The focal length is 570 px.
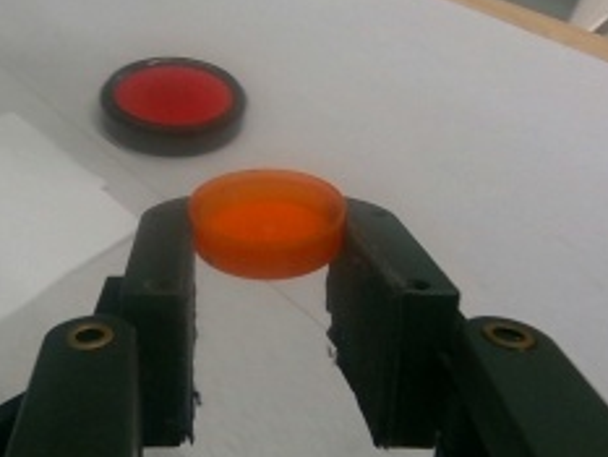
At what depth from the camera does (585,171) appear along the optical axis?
0.942ft

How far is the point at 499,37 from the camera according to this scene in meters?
0.386

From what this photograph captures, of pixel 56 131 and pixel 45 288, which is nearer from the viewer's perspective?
pixel 45 288

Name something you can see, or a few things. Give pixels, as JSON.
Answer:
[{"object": "orange cap", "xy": [267, 223]}]

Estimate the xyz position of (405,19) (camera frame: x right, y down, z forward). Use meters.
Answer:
(0.066, -0.139, 0.388)

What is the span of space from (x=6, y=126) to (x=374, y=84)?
0.630 ft

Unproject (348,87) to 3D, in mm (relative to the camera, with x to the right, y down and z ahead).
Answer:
(23, -76, 312)

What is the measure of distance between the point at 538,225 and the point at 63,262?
19.0cm

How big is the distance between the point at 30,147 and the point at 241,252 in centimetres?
19.3

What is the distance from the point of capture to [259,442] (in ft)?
0.526

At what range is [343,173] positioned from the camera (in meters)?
0.256

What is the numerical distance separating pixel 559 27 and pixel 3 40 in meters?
0.405

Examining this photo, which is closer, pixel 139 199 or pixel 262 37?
pixel 139 199

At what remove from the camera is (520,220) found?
25.2 cm

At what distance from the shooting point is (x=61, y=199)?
0.214 meters

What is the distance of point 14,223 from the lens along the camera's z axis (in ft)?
0.657

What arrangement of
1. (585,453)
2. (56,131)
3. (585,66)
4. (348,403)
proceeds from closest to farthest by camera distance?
(585,453)
(348,403)
(56,131)
(585,66)

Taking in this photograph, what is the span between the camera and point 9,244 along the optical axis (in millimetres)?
193
